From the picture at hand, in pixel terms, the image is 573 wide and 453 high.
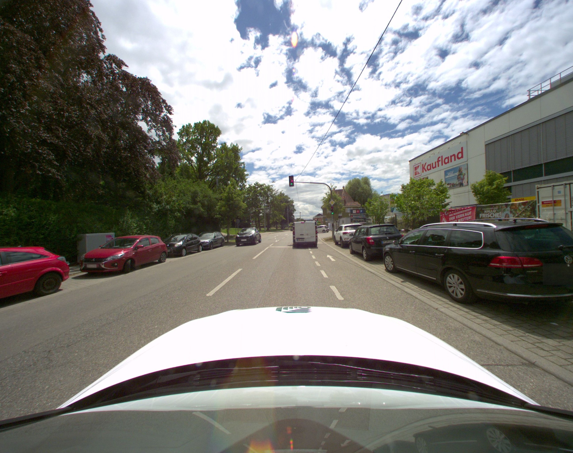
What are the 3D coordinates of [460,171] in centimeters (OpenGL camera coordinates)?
(2071, 649, -2615)

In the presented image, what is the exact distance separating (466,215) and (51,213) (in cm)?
2421

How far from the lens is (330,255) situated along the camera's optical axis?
1122 cm

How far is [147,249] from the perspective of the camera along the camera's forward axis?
1007cm

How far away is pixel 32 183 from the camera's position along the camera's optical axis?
17735mm

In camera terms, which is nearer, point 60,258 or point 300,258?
point 60,258

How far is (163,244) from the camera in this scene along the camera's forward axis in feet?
37.9

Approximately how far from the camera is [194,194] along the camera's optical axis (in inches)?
906

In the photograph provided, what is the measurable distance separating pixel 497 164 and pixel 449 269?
25891 mm

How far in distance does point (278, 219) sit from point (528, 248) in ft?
239

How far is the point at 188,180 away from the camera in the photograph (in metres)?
23.3

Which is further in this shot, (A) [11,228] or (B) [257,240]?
(B) [257,240]

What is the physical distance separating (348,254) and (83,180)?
67.0ft

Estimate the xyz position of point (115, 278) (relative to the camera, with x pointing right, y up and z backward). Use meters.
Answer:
(-6.42, -1.94, -7.87)

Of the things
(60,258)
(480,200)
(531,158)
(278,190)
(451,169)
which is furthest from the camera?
(278,190)

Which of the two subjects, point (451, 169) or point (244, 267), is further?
point (451, 169)

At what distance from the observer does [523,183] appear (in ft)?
63.7

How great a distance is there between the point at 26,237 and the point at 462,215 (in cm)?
2445

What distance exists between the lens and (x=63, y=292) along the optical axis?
6.16 metres

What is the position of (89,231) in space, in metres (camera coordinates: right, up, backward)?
(-10.73, -0.35, -11.46)

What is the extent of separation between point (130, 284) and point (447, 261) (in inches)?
326

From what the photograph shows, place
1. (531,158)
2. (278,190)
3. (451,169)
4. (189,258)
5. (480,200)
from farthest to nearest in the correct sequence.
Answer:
(278,190), (451,169), (531,158), (480,200), (189,258)

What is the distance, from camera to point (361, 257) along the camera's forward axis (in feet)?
31.9
